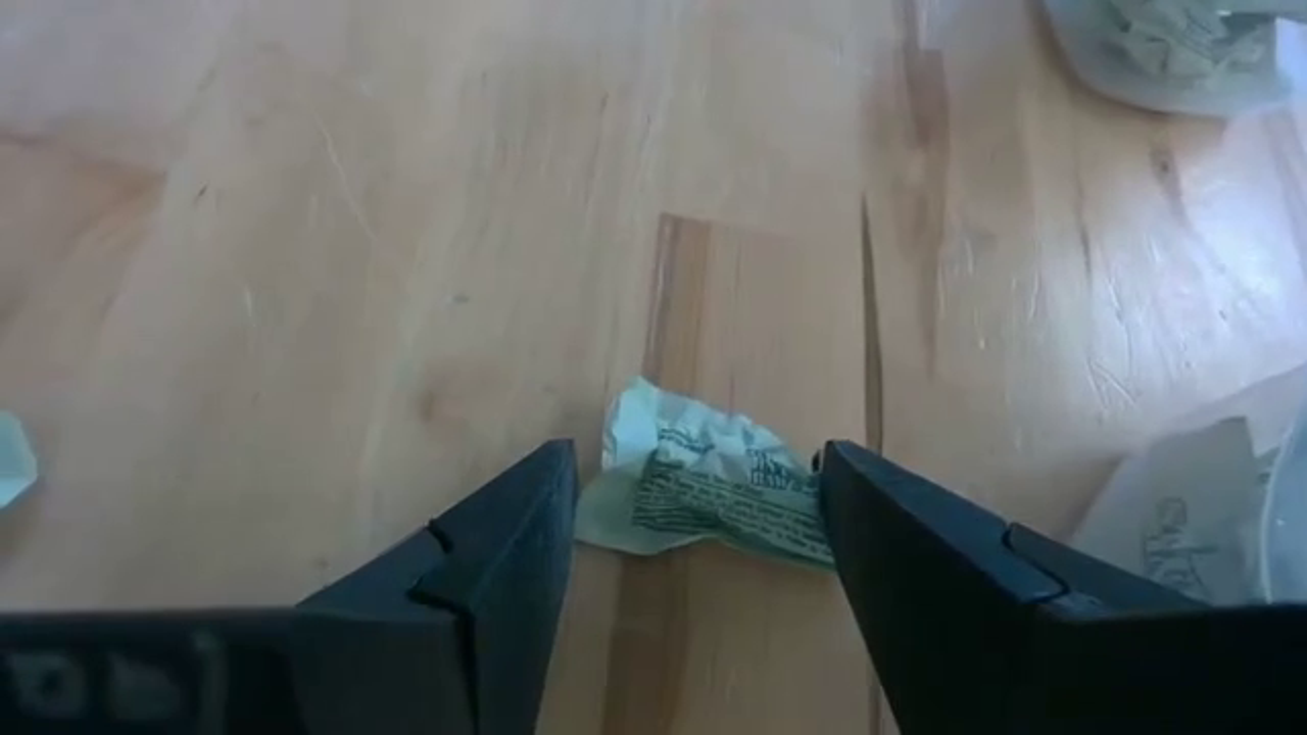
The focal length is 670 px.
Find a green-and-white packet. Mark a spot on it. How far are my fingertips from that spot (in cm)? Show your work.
Where the fingertips would meet: at (713, 478), depth ≈ 10.9 cm
Green-and-white packet: at (705, 478), depth ≈ 10.6 cm
Ahead = object depth - fingertip depth = 10.6 - 10.9 = -0.3 cm
Right of the fingertips ≈ -0.1 cm
Down from the fingertips ≈ 0.0 cm
Total distance = √(ahead² + right² + down²) = √((-0.3)² + (-0.1)² + 0.0²) = 0.3 cm
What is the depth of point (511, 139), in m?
0.13
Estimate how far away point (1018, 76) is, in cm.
16.8
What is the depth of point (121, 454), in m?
0.10
